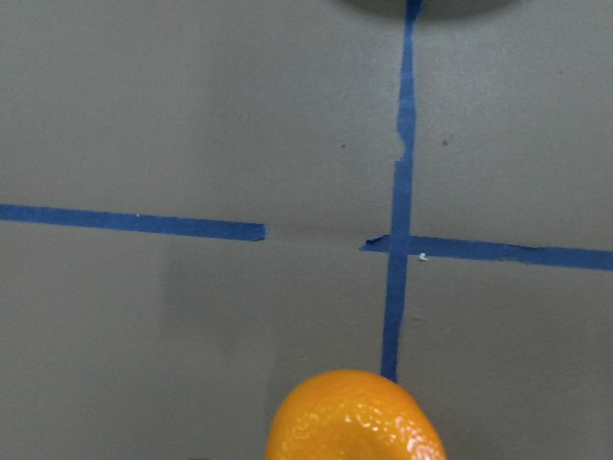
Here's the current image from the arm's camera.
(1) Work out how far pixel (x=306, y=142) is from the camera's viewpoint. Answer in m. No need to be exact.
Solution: approximately 0.25 m
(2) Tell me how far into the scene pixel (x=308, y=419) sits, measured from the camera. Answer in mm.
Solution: approximately 181 mm
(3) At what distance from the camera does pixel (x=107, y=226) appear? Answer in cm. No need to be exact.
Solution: approximately 26 cm
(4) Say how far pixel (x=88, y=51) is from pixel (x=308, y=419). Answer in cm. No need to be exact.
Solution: approximately 25 cm
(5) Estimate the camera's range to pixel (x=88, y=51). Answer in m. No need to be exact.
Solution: approximately 0.28 m
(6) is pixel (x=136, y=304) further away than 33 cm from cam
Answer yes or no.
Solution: no
